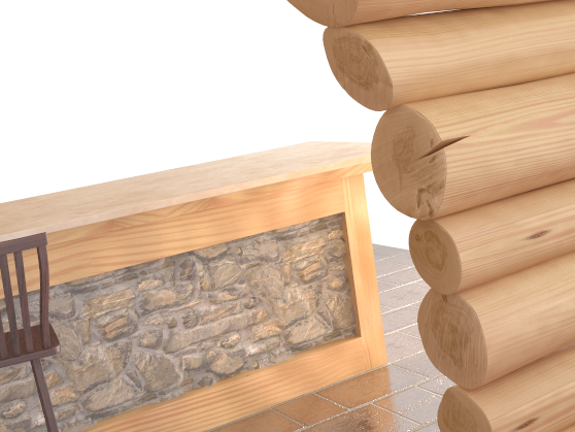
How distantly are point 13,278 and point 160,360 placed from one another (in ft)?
2.91

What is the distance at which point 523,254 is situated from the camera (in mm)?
3633

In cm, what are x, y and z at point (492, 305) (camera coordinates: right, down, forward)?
(80, 35, 357)

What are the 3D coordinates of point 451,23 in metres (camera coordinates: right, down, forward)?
(0.65, -0.76, 3.53)

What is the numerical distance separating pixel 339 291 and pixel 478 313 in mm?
1835

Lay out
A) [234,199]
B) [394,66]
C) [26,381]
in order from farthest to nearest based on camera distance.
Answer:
[234,199] → [26,381] → [394,66]

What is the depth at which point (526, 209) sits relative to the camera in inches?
145

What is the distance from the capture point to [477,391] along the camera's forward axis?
370 cm

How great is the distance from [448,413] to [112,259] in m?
1.78

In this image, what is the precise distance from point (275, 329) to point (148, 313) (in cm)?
76

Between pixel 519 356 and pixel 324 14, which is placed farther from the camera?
pixel 519 356

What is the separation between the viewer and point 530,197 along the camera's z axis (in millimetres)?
3741

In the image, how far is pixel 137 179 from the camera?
5444 mm

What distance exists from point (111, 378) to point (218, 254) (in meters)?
0.83

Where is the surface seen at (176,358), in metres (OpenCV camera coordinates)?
(-0.57, 0.74, 4.84)

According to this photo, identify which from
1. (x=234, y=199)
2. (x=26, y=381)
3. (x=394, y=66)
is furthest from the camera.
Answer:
(x=234, y=199)

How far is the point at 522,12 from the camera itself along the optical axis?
3739mm

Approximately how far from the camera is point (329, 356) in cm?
523

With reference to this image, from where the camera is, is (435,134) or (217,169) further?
(217,169)

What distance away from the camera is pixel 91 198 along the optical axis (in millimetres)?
4897

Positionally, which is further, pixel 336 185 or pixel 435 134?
pixel 336 185

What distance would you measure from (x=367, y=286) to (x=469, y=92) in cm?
192

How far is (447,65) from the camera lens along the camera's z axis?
3.46 metres
